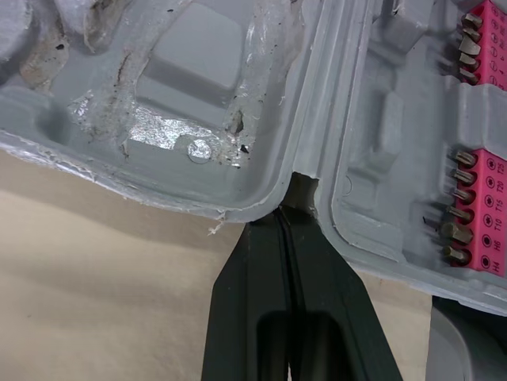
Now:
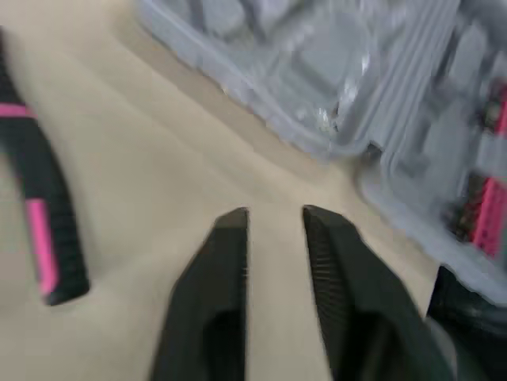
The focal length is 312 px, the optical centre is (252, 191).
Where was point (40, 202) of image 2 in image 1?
out of view
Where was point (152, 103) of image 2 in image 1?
out of view
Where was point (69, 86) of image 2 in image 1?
out of view
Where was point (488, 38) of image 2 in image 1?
out of view
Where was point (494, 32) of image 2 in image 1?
out of view
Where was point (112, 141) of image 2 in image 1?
out of view
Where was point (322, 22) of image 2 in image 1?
out of view
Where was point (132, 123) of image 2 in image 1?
out of view
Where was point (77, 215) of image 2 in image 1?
out of view
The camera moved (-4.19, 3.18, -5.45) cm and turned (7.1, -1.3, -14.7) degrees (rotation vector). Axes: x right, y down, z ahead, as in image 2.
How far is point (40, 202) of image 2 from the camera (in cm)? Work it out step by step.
Same point in image 1: out of view, so can't triangulate
Estimated depth: about 10.9 cm
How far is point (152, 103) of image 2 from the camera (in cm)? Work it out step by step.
Same point in image 1: out of view, so can't triangulate
Estimated depth: about 14.5 cm
